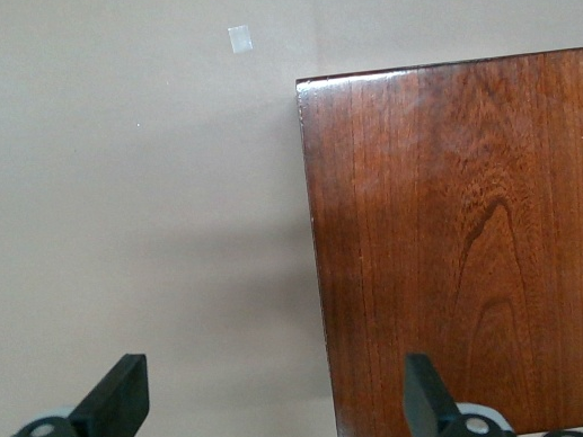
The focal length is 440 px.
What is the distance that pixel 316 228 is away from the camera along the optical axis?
35.9 cm

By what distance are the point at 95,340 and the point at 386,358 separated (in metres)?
0.423

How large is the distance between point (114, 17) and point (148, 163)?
0.179 meters

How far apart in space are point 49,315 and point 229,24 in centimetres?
45.5

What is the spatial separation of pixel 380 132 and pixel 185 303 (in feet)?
1.250

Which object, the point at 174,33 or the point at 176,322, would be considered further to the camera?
the point at 176,322

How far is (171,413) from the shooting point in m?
0.636

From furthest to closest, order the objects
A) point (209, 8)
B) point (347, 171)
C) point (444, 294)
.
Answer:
point (209, 8), point (444, 294), point (347, 171)

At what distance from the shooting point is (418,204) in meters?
0.357

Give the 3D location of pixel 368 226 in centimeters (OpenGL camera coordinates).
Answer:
(6.3, -0.7, -36.0)

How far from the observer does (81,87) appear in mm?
539

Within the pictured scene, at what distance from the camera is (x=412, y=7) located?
51.7 cm

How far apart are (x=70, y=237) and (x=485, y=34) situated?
58.9 cm

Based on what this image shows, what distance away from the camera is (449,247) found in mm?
365

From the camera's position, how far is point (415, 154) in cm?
34.8

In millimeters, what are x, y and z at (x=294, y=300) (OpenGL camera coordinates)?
(5, -111, -598)

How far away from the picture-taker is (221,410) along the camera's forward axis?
63.4cm

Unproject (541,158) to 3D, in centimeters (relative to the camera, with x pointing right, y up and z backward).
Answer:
(20.6, 5.0, -35.0)

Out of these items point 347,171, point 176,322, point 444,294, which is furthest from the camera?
point 176,322

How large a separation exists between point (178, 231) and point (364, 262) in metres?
0.299

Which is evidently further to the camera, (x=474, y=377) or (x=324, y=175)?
(x=474, y=377)

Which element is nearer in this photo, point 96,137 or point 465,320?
point 465,320

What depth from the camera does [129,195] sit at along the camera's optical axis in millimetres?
568
